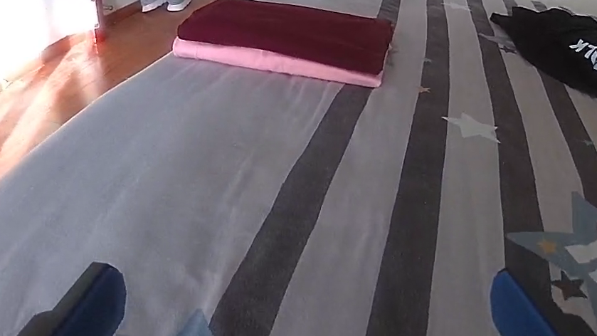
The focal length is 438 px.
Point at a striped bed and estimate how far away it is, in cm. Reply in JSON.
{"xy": [250, 183], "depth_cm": 41.8}
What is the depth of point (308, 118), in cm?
52.5
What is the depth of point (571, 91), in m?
0.642
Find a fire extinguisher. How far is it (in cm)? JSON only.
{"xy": [95, 1], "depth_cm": 184.1}
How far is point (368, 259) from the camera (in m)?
0.341
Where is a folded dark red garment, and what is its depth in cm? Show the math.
Location: (286, 30)
Edges: (190, 15), (388, 48)
Size in pixels = √((388 - 190)² + (48 - 15)²) = 201 px
Real size ≈ 30.6 cm
Distance = focal length · real size / size in pixels = 438 · 30.6 / 201 = 66.7 cm
